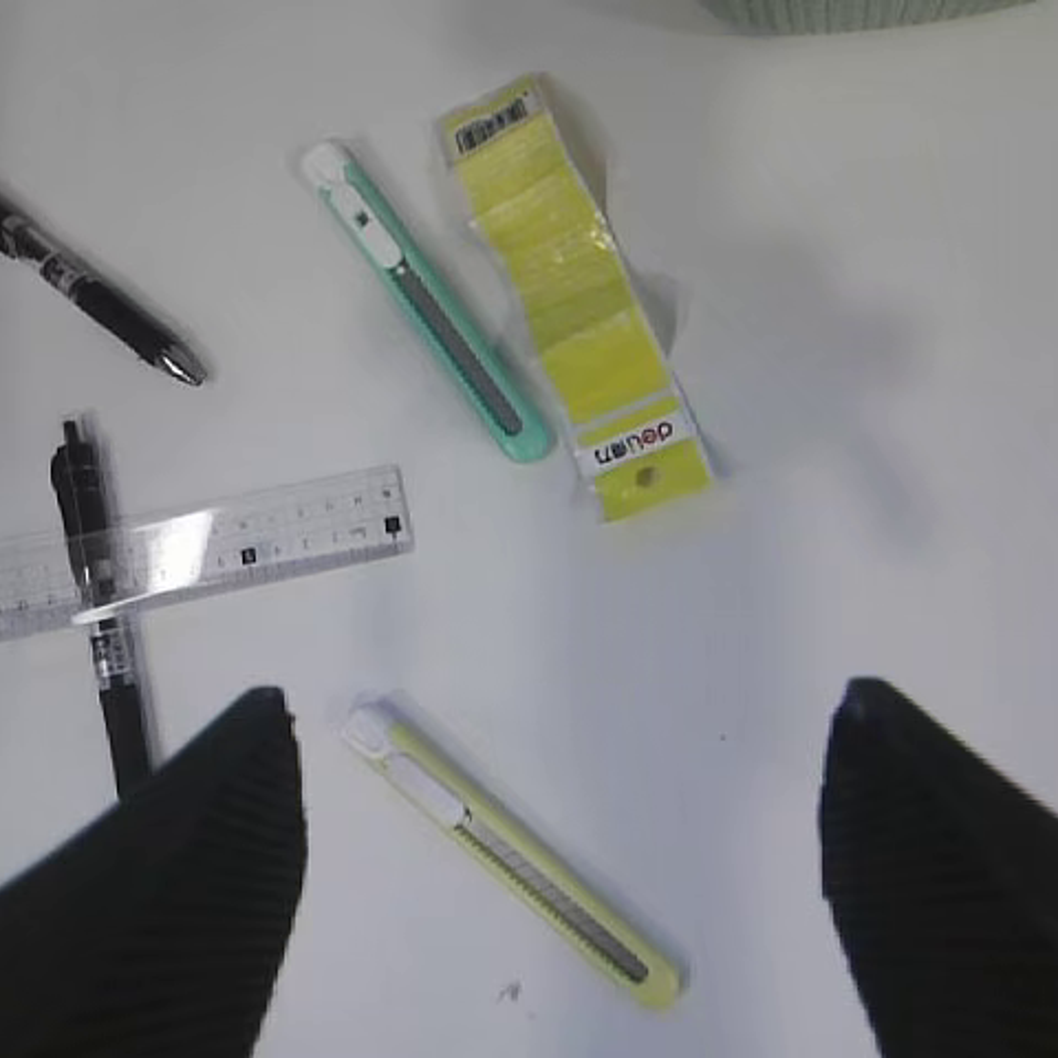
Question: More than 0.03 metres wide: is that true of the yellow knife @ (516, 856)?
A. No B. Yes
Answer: A.

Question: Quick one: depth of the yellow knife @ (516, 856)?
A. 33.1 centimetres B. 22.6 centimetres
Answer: A.

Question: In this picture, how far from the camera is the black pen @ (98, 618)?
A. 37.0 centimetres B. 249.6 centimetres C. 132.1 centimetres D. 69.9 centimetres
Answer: A.

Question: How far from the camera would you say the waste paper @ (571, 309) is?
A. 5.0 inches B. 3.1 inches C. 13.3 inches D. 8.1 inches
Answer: C.

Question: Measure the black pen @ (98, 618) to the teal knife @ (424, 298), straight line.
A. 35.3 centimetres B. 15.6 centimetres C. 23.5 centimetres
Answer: B.

